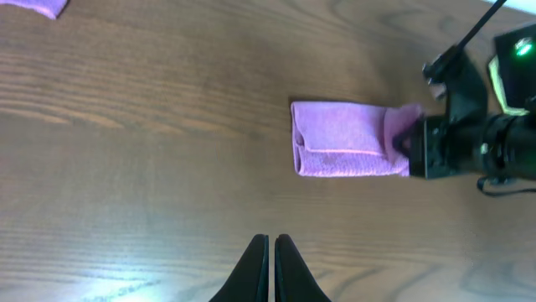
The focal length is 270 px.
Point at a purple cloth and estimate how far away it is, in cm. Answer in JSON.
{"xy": [343, 131], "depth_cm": 41.2}
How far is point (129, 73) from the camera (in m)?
0.355
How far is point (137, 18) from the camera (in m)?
0.371
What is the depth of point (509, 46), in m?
0.198
